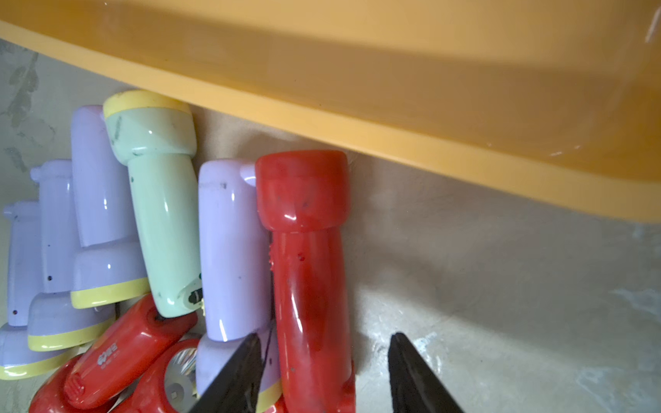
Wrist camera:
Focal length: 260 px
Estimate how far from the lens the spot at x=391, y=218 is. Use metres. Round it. The camera is 0.14 m from the spot at x=391, y=218.
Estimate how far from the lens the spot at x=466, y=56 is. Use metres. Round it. The camera is 0.13 m from the spot at x=466, y=56.
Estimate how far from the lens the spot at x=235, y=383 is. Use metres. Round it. The camera is 0.07 m from the spot at x=235, y=383.
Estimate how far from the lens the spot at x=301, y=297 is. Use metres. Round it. The camera is 0.13 m from the spot at x=301, y=297.
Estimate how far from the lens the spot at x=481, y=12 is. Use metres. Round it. The camera is 0.12 m from the spot at x=481, y=12.
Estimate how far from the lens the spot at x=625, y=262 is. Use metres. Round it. The camera is 0.11 m from the spot at x=625, y=262.
